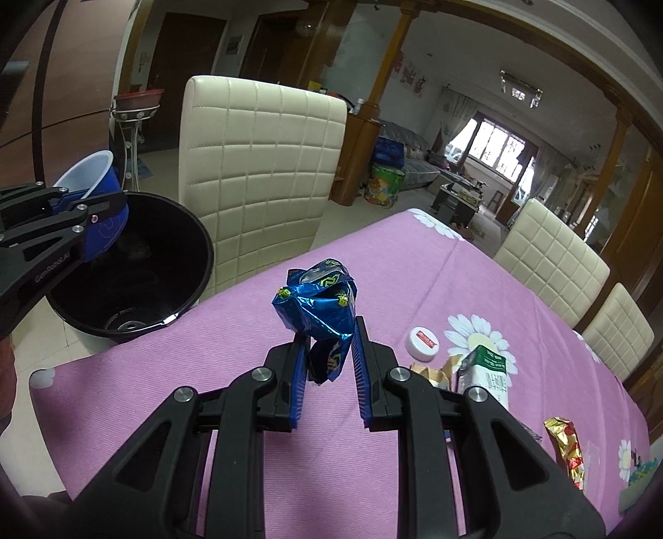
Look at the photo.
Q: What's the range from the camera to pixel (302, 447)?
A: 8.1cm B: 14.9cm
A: B
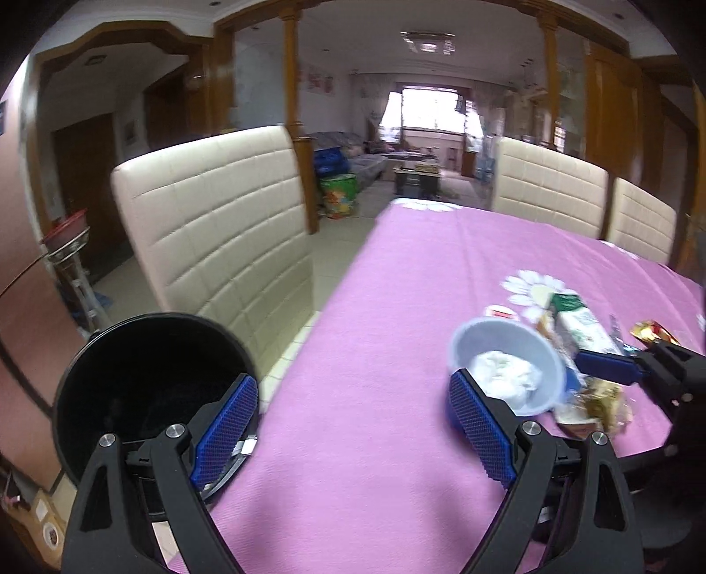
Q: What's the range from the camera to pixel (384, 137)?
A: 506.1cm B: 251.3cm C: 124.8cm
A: A
